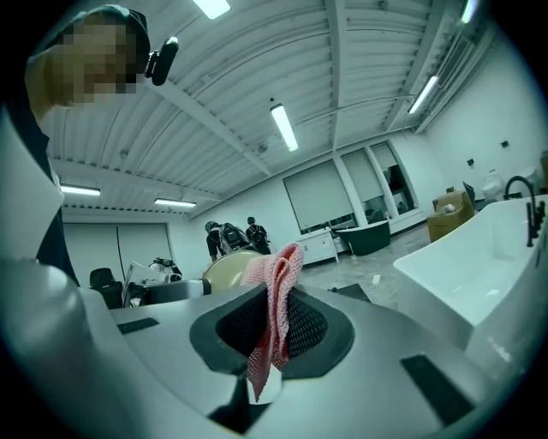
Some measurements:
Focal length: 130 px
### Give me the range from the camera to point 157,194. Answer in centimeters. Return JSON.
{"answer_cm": 268.0}

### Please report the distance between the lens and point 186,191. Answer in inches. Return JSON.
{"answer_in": 117.1}

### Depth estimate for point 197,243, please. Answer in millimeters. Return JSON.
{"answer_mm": 4566}

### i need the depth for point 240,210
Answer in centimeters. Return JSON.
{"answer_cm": 407.3}

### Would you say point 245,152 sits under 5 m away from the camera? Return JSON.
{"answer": true}

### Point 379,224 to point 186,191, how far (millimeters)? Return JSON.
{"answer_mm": 4769}

